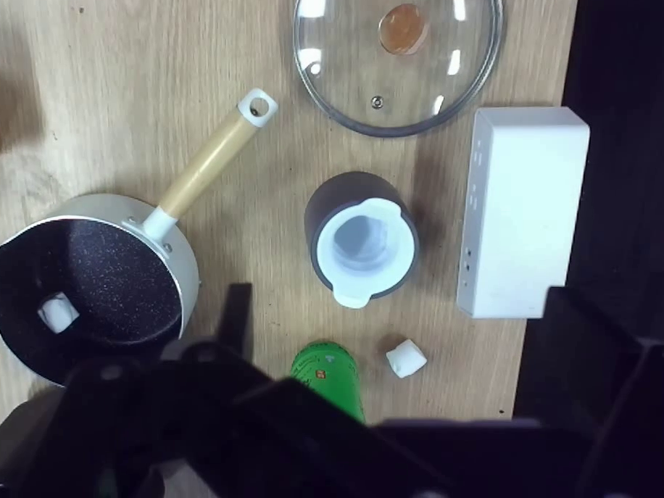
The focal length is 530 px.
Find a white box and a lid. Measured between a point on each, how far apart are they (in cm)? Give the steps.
White box: at (532, 138), depth ≈ 41.7 cm
Lid: at (397, 36), depth ≈ 40.0 cm
Gap in the image plane ≈ 13.1 cm
Depth gap = 41.7 - 40.0 = 1.7 cm
Straight-line distance = √(gap in the image plane² + depth gap²) = √(13.1² + 1.7²) = 13.2 cm
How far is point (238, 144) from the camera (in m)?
0.400
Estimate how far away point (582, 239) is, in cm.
136.2
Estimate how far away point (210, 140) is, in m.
0.404
